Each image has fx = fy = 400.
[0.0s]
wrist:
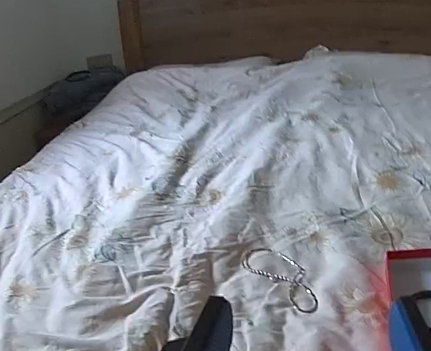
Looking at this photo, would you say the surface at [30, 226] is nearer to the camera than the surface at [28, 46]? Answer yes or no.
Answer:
yes
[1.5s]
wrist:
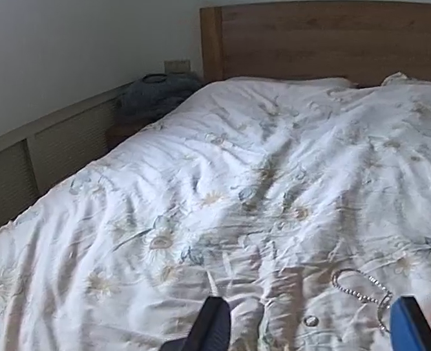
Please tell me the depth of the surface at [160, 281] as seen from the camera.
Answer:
605 millimeters
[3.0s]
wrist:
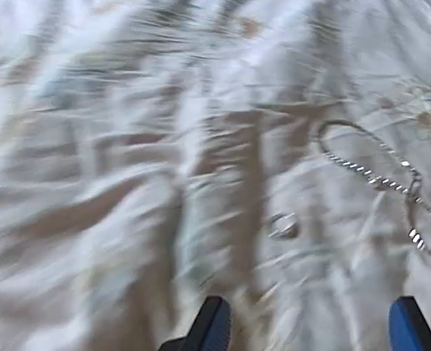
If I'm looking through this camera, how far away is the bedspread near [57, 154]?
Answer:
285 millimeters
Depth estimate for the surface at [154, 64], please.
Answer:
392 millimeters
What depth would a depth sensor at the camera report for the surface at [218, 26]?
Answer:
479 millimeters
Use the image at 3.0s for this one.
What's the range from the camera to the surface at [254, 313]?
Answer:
220 millimeters
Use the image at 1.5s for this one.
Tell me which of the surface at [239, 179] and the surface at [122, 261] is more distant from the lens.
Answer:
the surface at [239, 179]
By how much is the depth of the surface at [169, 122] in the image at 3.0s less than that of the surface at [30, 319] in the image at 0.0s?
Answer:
205 millimeters
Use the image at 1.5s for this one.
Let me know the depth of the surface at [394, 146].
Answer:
1088 millimeters
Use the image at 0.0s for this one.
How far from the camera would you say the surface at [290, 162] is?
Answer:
882 millimeters
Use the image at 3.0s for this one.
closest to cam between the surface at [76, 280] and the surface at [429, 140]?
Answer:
the surface at [76, 280]
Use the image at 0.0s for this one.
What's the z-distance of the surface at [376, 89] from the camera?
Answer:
1384 millimeters
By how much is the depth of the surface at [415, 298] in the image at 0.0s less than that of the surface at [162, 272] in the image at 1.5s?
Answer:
184 millimeters
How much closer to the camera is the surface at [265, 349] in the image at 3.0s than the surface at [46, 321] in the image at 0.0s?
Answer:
313 millimeters
